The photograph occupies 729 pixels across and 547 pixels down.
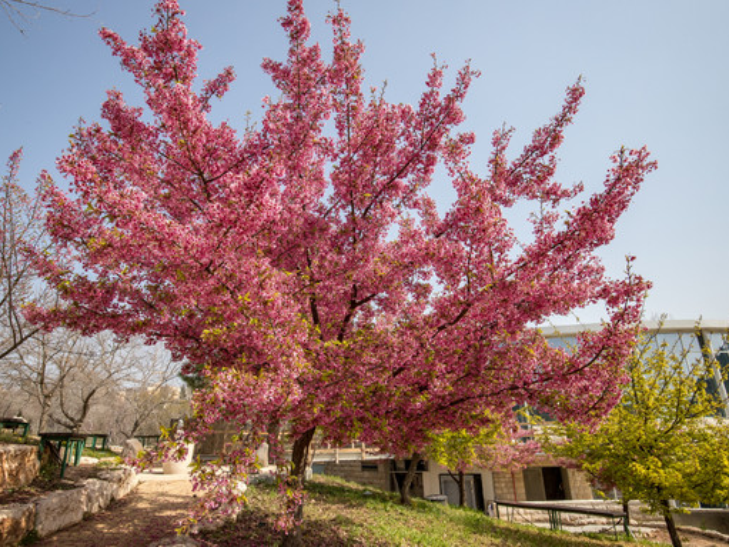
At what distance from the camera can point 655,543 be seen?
12252 mm

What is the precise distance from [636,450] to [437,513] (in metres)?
5.74

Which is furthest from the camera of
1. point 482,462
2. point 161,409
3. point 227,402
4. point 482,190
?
point 161,409

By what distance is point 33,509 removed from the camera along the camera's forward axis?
19.6 feet

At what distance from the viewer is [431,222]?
712 centimetres

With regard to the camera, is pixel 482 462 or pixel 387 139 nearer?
pixel 387 139

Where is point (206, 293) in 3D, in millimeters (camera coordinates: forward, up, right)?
(4896, -245, -1952)

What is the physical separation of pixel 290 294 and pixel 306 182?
6.75ft

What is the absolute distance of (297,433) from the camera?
6.16 meters

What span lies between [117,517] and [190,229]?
650cm

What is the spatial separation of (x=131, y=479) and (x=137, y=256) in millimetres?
8479

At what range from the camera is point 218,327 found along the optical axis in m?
4.51

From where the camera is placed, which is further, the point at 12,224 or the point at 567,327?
the point at 567,327

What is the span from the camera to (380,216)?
6.92 m

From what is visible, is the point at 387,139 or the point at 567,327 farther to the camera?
the point at 567,327

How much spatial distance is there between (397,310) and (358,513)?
6086 millimetres

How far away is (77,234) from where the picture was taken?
5.58m

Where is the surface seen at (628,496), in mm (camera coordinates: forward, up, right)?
(10313, -5558, 6577)

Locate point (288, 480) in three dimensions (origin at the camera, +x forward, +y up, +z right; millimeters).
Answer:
(5180, -2671, -982)

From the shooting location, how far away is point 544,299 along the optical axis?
5687 millimetres

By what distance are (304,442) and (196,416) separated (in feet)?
10.9

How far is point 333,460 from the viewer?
940 inches

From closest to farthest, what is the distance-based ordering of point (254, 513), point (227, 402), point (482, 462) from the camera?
1. point (227, 402)
2. point (254, 513)
3. point (482, 462)
